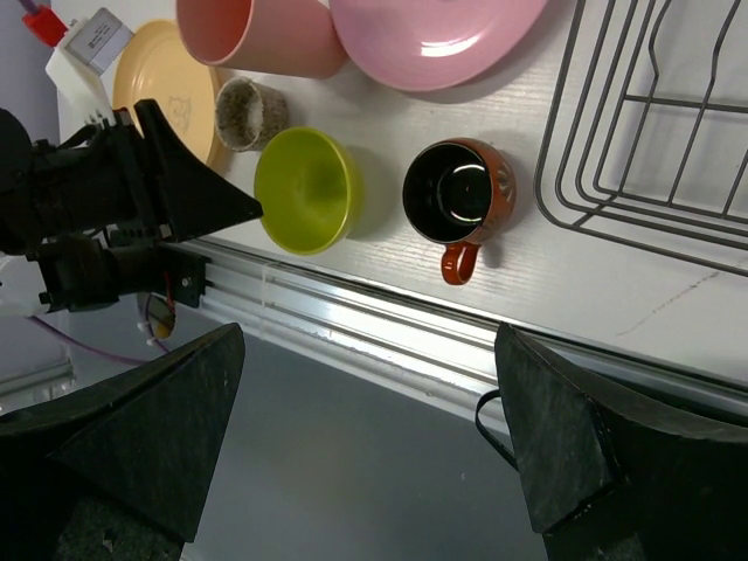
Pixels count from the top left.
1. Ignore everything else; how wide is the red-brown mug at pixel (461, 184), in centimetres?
About 7.9 centimetres.
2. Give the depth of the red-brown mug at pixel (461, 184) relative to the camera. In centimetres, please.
About 36.4 centimetres.
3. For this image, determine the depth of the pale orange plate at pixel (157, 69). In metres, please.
About 0.557 metres.
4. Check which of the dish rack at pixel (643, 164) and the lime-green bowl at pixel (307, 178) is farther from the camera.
The lime-green bowl.
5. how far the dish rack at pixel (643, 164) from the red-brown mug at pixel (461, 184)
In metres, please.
About 0.128 metres.
